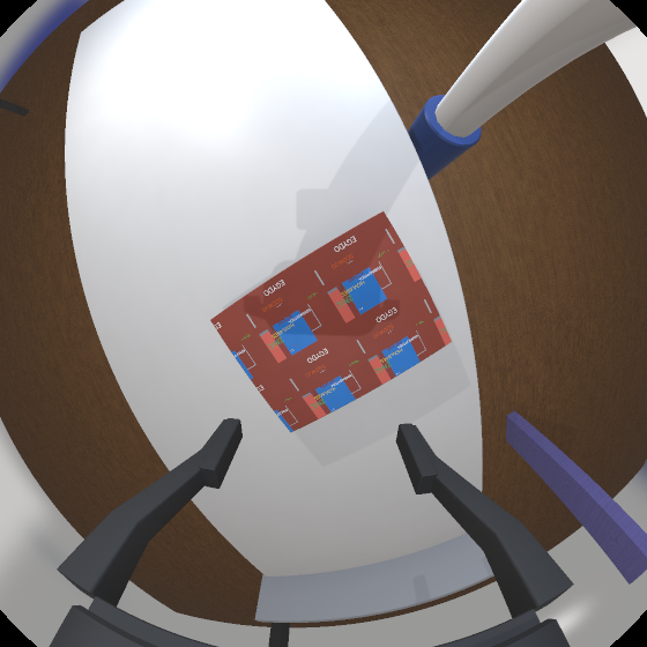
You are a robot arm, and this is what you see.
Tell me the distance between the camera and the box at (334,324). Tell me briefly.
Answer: Approximately 29.0 cm.
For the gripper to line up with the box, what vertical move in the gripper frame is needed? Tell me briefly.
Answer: Jog 2.1 cm up.
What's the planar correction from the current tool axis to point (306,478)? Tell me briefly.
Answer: Adjust 2.6 cm to the left and 25.1 cm down.
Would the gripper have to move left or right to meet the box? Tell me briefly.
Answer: I'd say right.
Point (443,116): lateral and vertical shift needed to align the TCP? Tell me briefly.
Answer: Adjust 15.3 cm to the right and 28.9 cm up.
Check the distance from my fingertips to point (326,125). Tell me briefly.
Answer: About 35.3 cm from point (326,125).
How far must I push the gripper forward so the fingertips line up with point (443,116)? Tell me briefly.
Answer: About 18.1 cm, forward only.
